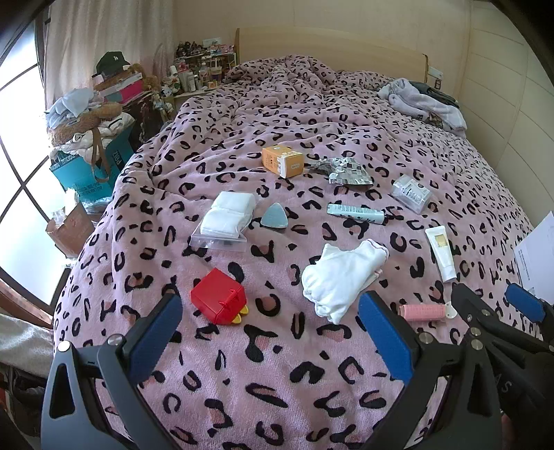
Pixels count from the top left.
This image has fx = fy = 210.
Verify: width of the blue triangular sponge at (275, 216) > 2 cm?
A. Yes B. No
A
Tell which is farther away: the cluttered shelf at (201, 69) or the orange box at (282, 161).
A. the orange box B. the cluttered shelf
B
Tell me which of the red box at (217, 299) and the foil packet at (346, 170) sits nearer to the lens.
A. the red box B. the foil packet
A
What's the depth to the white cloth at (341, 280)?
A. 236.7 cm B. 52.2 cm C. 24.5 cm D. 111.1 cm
C
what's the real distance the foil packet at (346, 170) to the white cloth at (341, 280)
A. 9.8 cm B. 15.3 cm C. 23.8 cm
C
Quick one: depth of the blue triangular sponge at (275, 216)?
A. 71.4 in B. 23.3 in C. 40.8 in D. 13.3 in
D
